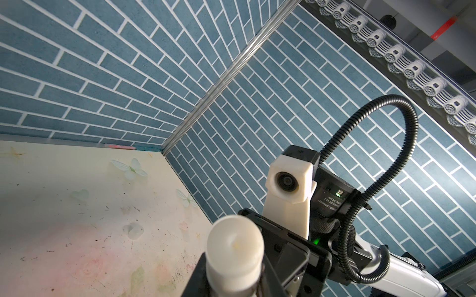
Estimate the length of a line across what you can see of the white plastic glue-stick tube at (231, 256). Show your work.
Actual size: about 2.3 cm
Edge pixels: (206, 256), (263, 256)
Size in pixels = 263 - 206 = 57 px
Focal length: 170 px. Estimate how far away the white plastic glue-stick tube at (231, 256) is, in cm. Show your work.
Distance = focal length * actual size / size in pixels = 170 * 2.3 / 57 = 6.9 cm
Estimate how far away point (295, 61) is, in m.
0.667
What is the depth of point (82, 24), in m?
0.322
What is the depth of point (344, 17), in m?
0.620
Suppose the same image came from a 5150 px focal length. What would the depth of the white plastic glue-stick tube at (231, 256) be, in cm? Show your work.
Distance = focal length * actual size / size in pixels = 5150 * 2.3 / 57 = 207.8 cm
